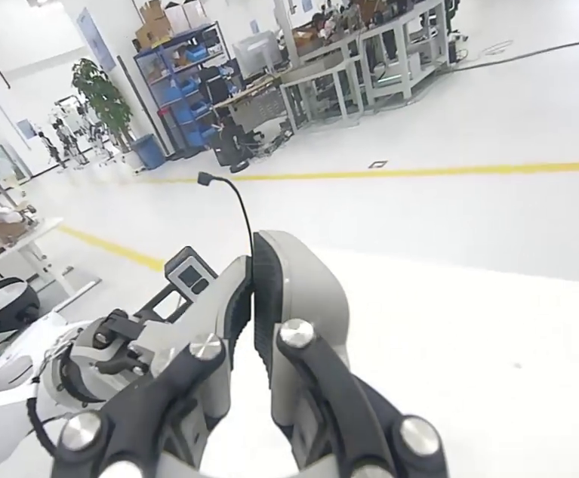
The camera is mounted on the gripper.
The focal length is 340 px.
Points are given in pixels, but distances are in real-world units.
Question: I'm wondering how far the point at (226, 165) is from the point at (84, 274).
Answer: 2.15 m

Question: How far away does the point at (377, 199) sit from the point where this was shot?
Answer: 2.39 m

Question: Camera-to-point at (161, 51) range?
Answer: 4.67 m

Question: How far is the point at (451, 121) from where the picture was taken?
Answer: 3.09 m

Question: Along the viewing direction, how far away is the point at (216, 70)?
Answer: 4.42 m

